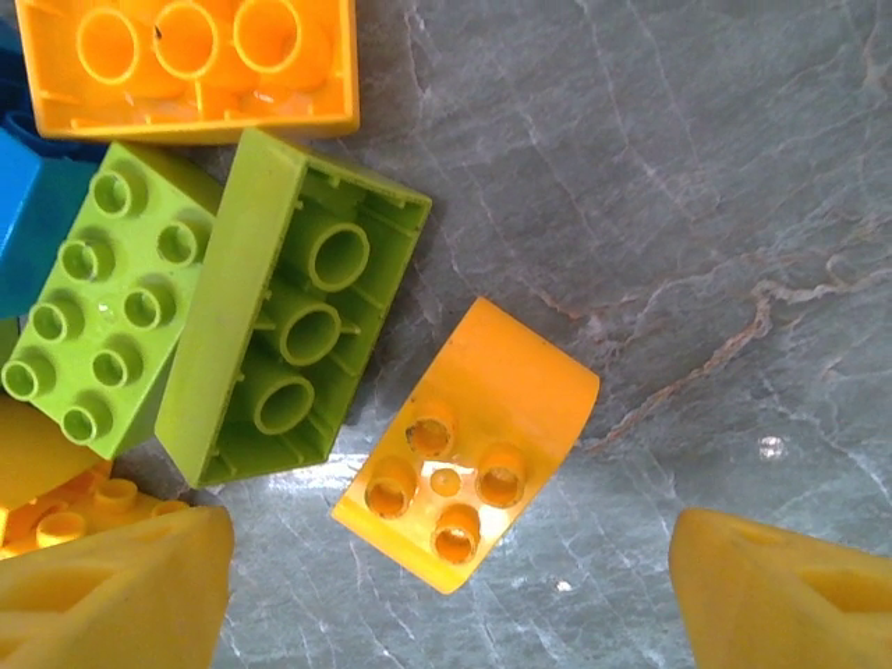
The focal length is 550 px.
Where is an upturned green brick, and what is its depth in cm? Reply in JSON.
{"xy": [294, 350], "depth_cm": 10.5}
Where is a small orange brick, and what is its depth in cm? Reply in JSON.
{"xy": [467, 446], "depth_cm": 10.6}
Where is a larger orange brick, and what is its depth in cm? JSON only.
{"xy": [188, 63], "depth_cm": 9.9}
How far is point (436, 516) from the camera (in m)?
0.110
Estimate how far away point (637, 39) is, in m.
0.103
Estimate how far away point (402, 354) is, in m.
0.125
